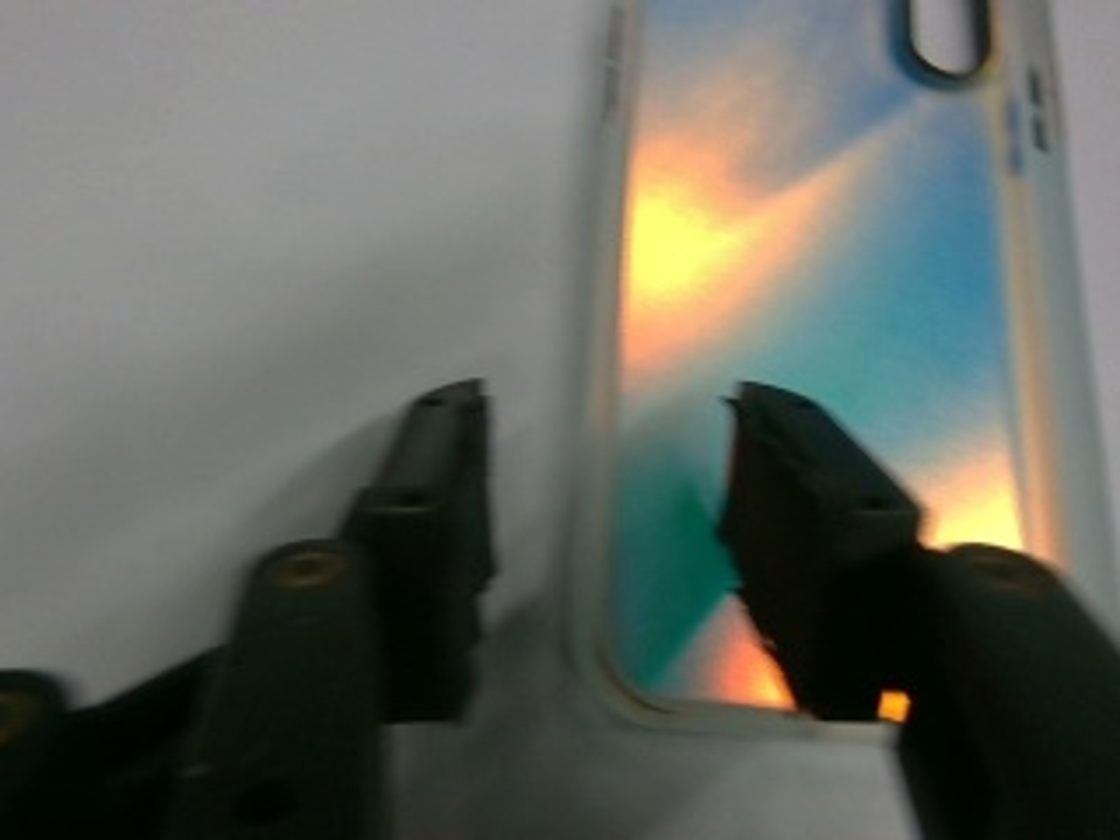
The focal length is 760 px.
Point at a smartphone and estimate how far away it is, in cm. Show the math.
Location: (834, 253)
Edges: (589, 365), (1086, 365)
Size in the image = 1086 − 589 = 497 px
Physical size ≈ 8.2 cm
Distance = focal length × physical size ÷ size in the image = 760 × 8.2 ÷ 497 = 12.5 cm
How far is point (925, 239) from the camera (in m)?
0.128
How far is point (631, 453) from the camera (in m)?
0.115
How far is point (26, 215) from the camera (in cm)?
12.2
